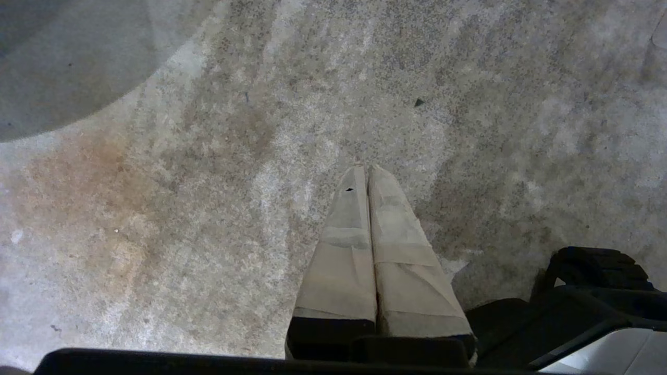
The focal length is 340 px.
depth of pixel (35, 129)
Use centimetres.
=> It's roughly 53.2 centimetres from the lens.
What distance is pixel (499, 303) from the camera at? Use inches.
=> 20.7 inches, roughly.
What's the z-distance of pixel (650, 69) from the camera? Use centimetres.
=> Somewhere near 47.0 centimetres.
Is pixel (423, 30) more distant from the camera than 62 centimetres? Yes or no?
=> No
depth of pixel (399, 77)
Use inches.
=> About 19.3 inches.
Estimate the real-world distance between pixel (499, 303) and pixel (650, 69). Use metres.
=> Looks like 0.395 metres.
